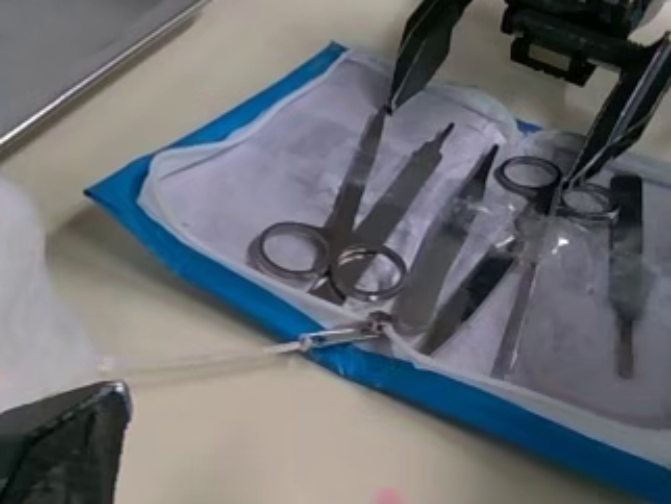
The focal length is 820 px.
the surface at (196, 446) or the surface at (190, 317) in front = the surface at (196, 446)
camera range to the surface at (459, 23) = 41.7 cm
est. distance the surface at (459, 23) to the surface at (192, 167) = 19.5 cm
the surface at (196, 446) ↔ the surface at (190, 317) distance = 4.4 cm
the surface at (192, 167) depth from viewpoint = 27.9 cm
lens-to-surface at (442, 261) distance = 26.0 cm
